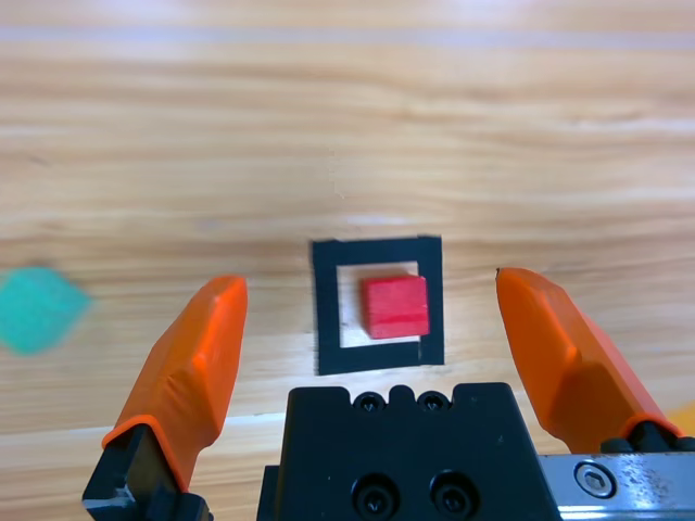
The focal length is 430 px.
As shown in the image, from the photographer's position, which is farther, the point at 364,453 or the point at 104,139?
the point at 104,139

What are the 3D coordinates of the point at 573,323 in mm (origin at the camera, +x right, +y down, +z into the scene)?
(55, 15, 103)

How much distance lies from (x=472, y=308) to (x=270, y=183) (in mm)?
184

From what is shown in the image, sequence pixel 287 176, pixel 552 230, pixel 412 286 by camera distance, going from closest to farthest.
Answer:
pixel 412 286 < pixel 287 176 < pixel 552 230

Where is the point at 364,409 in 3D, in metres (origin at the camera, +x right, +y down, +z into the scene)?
(0.003, 0.027, 0.078)

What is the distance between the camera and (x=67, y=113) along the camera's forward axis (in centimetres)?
29.9

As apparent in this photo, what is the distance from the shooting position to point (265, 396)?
0.323 meters

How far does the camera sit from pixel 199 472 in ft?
1.047

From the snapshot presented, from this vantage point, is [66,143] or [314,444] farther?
[66,143]

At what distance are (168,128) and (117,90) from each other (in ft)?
0.144

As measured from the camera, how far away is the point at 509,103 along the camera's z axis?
0.336 metres

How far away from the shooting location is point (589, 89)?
34.3 cm

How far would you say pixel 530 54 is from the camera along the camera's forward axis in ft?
1.104

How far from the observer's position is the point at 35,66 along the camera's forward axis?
0.296 meters

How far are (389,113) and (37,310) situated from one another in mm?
294

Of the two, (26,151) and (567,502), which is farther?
(26,151)

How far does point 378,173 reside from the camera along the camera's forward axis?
326mm

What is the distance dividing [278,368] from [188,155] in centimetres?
17.1

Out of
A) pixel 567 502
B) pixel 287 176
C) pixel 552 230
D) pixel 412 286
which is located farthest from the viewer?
pixel 552 230

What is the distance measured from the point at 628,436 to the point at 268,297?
26.4 centimetres

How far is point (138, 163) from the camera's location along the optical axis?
30.6cm

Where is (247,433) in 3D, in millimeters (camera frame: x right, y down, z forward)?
(-75, 129, 323)

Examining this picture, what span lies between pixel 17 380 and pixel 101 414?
62 millimetres
